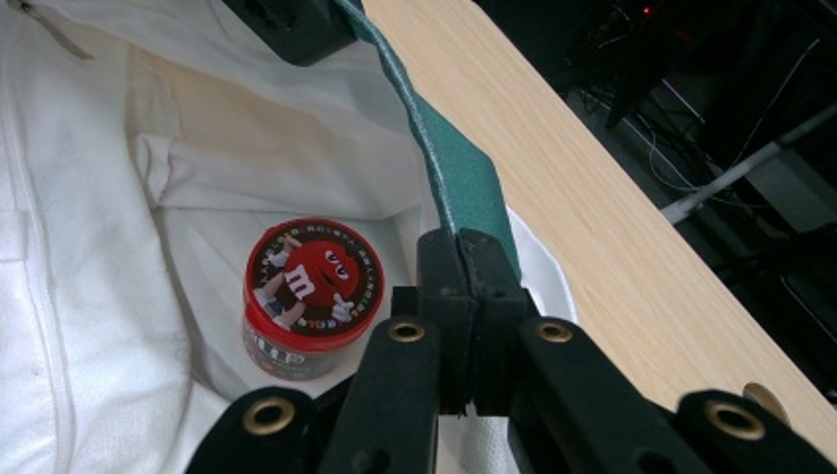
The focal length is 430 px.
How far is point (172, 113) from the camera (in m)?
0.279
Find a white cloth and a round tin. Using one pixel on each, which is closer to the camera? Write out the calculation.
White cloth: at (178, 141), depth ≈ 25.3 cm
Round tin: at (314, 271), depth ≈ 19.8 cm
Comparison: 19.8 < 25.3
Answer: round tin
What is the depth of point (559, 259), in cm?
37.1
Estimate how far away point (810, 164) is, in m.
1.299
